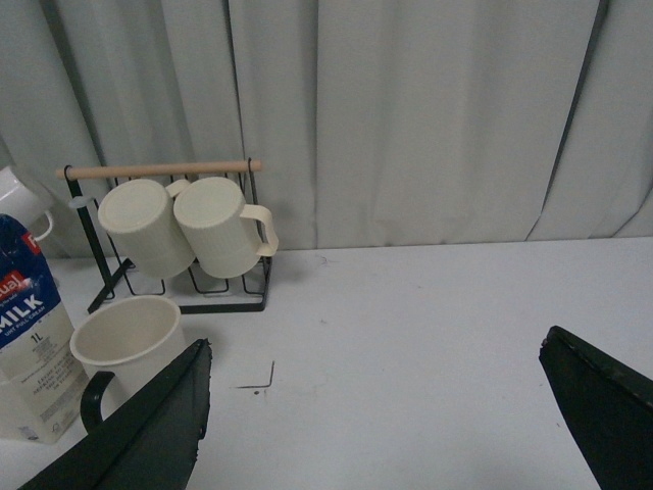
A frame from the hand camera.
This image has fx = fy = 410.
Report the depth value at the surface at [422, 326].
Options: 19.4 inches | 42.2 inches
Answer:
19.4 inches
What's the distance from my viewpoint to the surface at [143, 418]?
Options: 0.3 inches | 1.3 inches | 0.6 inches | 2.8 inches
Answer:
2.8 inches
Depth of the surface at [311, 71] from the viewer?
Options: 40.2 inches | 4.2 inches | 8.9 inches | 19.0 inches
Answer:
19.0 inches
the depth at the surface at [638, 45]?
Options: 31.6 inches | 18.4 inches | 54.5 inches | 10.7 inches
Answer:
18.4 inches
At what distance from the camera does the surface at [307, 108] appear?
Options: 13.6 inches | 19.9 inches
Answer:
19.9 inches
Work out how far the surface at [452, 276] is from the camera's viewpoint.
Options: 22.8 inches | 5.4 inches | 46.8 inches | 11.1 inches
Answer:
22.8 inches
Depth estimate for the surface at [307, 293], please.
Options: 41.1 inches | 21.9 inches
Answer:
21.9 inches
